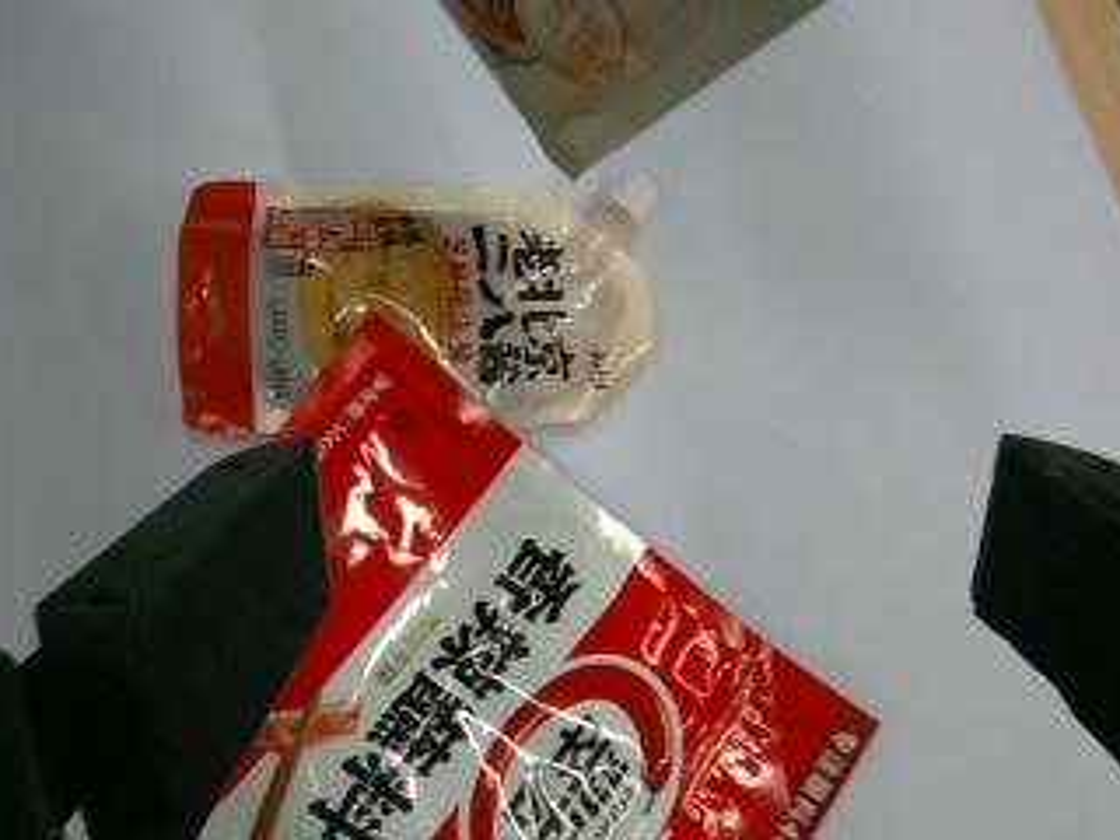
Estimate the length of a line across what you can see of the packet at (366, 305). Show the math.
Actual size ≈ 16.5 cm
Edge pixels: (179, 308), (651, 301)
Apparent size = sqrt((651 - 179)^2 + (308 - 301)^2) = 472 px
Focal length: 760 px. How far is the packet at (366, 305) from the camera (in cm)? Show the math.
Depth = focal length * actual size / apparent size = 760 * 16.5 / 472 = 26.6 cm
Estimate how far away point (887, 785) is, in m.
0.275
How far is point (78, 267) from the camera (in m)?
0.252
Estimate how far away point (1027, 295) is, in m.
0.341
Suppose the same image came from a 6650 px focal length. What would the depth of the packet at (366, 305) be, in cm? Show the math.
Depth = focal length * actual size / apparent size = 6650 * 16.5 / 472 = 232.5 cm
